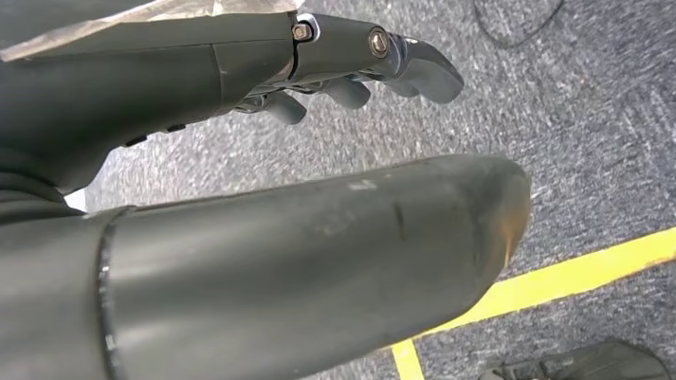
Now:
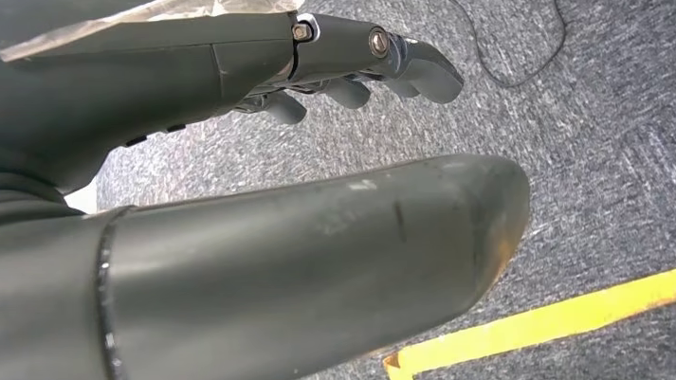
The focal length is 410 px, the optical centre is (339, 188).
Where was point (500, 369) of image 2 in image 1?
[499, 330]
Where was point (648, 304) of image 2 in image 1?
[646, 263]
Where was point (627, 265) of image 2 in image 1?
[625, 225]
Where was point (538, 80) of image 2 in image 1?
[537, 39]
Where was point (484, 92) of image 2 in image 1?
[482, 53]
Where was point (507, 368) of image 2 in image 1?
[506, 329]
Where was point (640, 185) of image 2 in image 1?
[640, 145]
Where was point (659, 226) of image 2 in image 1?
[658, 186]
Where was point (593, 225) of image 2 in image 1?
[593, 186]
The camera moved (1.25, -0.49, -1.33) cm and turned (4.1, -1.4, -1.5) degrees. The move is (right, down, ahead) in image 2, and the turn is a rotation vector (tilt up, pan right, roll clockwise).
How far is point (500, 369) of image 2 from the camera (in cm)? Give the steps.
In image 1: (499, 330)
Lens distortion: small
Corrected for the turn = (499, 330) rotated by (-4.1, 1.4, 1.5) degrees = (511, 370)
Parallax in x = 511 - 500 = 11 px
Pixels from centre = 511 - 339 = 172 px
Depth = (focal length * move right - pixels from centre * move ahead) / parallax = (410 * 1.25 - 172 * (-1.33)) / 11 = (512.5 - (-228.76)) / 11 = 741.26 / 11 = 67.4 cm
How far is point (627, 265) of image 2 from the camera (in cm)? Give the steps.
In image 1: (625, 225)
Lens distortion: small
Corrected for the turn = (625, 225) rotated by (-4.1, 1.4, 1.5) degrees = (642, 264)
Parallax in x = 642 - 627 = 15 px
Pixels from centre = 642 - 339 = 303 px
Depth = (focal length * move right - pixels from centre * move ahead) / parallax = (410 * 1.25 - 303 * (-1.33)) / 15 = (512.5 - (-402.99)) / 15 = 915.49 / 15 = 61.0 cm
